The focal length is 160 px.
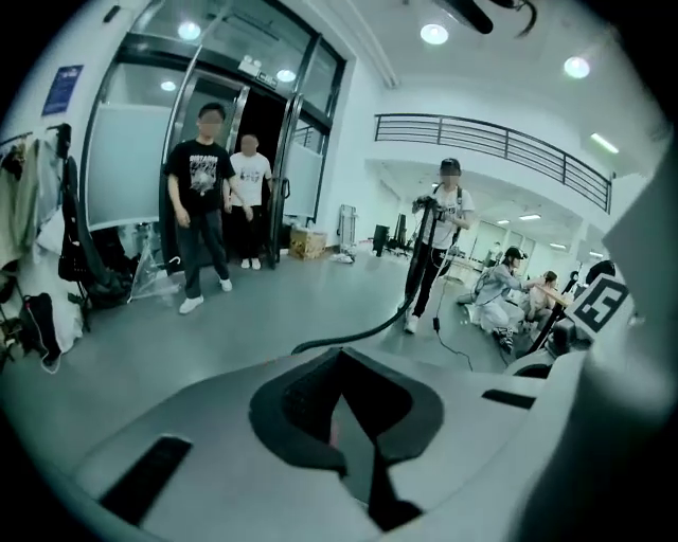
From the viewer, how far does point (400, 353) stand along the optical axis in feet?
3.72

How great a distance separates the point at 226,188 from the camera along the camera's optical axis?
147.8 centimetres

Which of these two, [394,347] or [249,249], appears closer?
[394,347]

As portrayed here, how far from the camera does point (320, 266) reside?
2614mm

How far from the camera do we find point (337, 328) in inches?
51.34

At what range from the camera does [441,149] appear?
8.555ft

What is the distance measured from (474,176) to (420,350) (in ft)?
12.26

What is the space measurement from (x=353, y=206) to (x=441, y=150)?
93.45 inches

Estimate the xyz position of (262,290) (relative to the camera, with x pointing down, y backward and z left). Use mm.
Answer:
(211, -1589, 822)

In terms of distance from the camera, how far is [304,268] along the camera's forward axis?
2400 millimetres

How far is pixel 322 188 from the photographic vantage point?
3.01m

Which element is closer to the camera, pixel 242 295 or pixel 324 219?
pixel 242 295

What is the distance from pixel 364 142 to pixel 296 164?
197.2 cm

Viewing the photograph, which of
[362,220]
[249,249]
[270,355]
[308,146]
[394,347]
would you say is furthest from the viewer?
[362,220]

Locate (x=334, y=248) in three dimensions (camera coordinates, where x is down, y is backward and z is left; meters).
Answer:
(-0.533, -3.762, 0.136)

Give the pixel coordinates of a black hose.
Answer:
[360,337]

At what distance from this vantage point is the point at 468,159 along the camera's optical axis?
7.754 ft

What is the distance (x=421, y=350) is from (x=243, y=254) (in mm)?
2384
